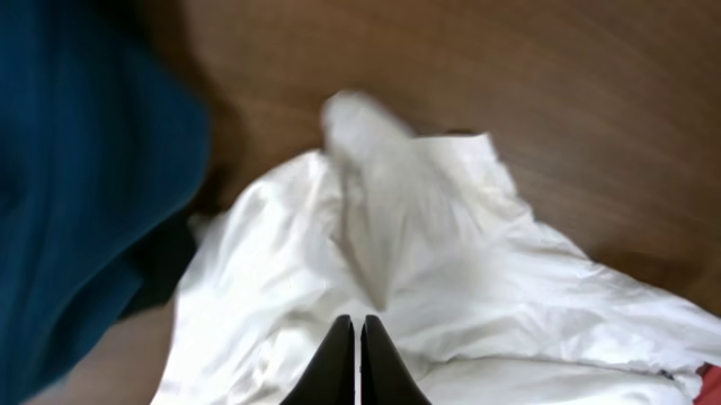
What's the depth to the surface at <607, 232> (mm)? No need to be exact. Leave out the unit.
383
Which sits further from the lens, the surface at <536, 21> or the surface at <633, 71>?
surface at <633, 71>
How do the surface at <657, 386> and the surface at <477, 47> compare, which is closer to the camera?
surface at <477, 47>
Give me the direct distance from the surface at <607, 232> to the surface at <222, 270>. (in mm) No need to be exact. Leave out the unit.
380
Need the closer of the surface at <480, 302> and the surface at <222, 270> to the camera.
surface at <222, 270>
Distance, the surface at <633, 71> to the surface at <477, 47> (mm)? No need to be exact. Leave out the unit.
179
